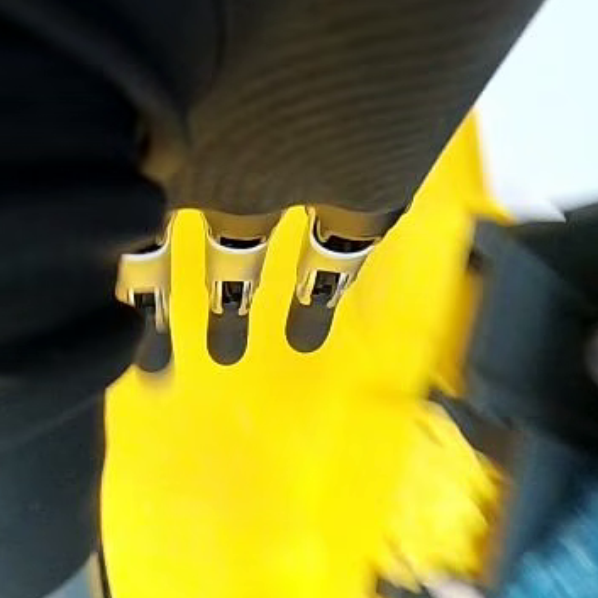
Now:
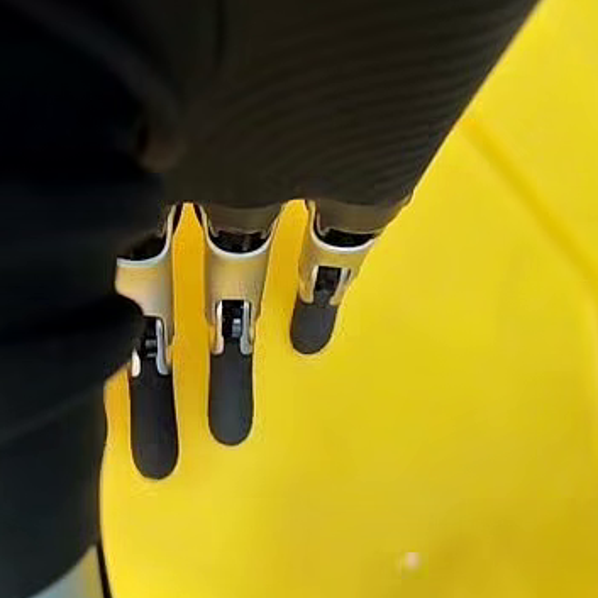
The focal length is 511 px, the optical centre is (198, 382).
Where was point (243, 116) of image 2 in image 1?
on the gripper
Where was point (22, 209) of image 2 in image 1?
on the gripper
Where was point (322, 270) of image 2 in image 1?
on the gripper
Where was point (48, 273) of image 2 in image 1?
on the gripper
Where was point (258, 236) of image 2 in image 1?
on the gripper
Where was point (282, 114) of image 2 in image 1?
on the gripper
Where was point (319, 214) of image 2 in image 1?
on the gripper
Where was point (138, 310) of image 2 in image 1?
on the gripper
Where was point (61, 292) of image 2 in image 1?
on the gripper
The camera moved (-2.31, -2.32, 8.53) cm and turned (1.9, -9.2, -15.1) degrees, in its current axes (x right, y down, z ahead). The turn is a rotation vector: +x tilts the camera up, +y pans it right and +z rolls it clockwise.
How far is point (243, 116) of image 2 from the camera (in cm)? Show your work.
Same point in image 1: it moves with the camera, so can't triangulate
Estimated depth ≈ 6.4 cm
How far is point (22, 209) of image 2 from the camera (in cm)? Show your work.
Same point in image 1: it moves with the camera, so can't triangulate
Estimated depth ≈ 4.5 cm
